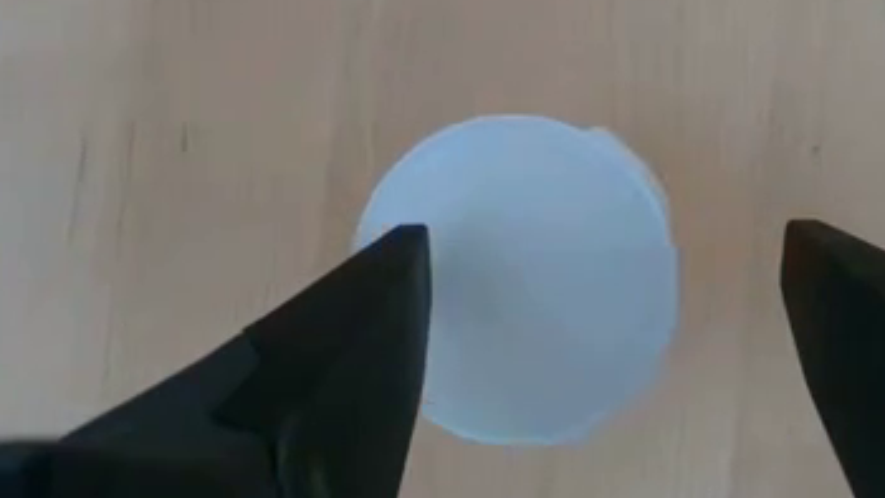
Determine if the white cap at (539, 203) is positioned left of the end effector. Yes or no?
yes
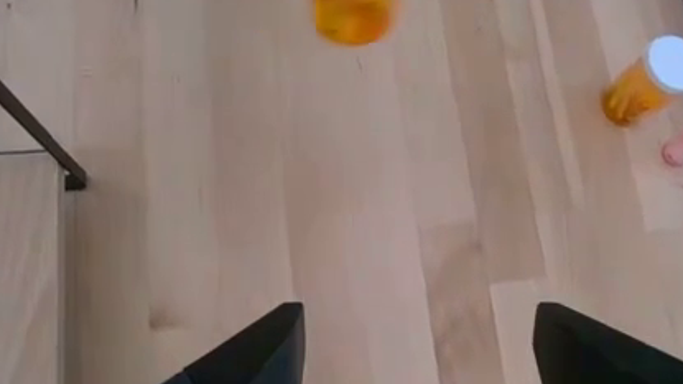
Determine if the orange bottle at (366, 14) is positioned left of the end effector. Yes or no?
yes
